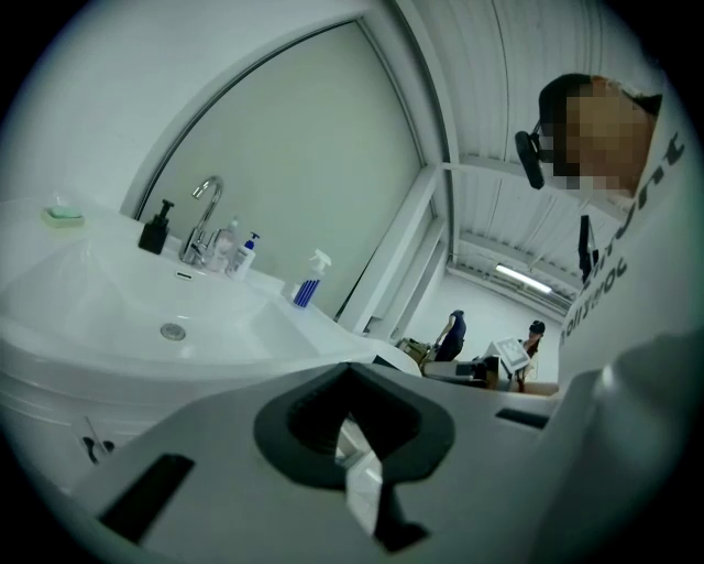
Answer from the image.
Input: From where the camera sits, does the faucet located at x=204, y=215 lie nearer than the spot at x=277, y=247?
A. Yes
B. No
Output: A.
Input: From where the camera sits, does the spot at x=408, y=280 lie nearer than the blue spray bottle located at x=311, y=281?
A. Yes
B. No
Output: B.
Input: From where the camera sits, does the spot at x=261, y=263 lie nearer than the spot at x=411, y=271?
A. No
B. Yes
Output: B.
Input: From where the camera sits, does the spot at x=442, y=296 lie nearer than the spot at x=270, y=353?
A. No
B. Yes
Output: A.
Input: How much distance lies between the faucet located at x=204, y=215 and the blue spray bottle located at x=311, y=281, point to point?
A. 42.6 centimetres
B. 25.8 centimetres
Output: A.
Input: Between the spot at x=270, y=353 and the spot at x=237, y=199, how far is it?
A. 40.2 centimetres
B. 63.9 centimetres
C. 101.5 centimetres
Output: B.
Input: I'd like the distance from the camera to the spot at x=237, y=199.
A. 59.9 centimetres
B. 86.6 centimetres
Output: A.
